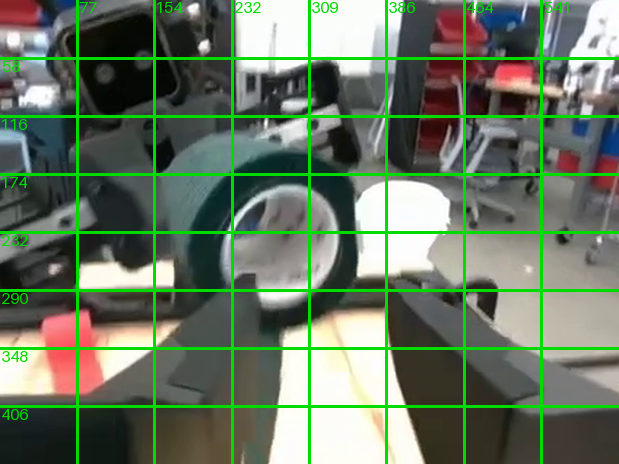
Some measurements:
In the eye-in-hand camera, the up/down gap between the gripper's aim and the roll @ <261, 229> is 0.9 centimetres up.
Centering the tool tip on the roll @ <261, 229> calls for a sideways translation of 1.6 centimetres to the left.
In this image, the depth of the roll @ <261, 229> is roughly 12.5 centimetres.
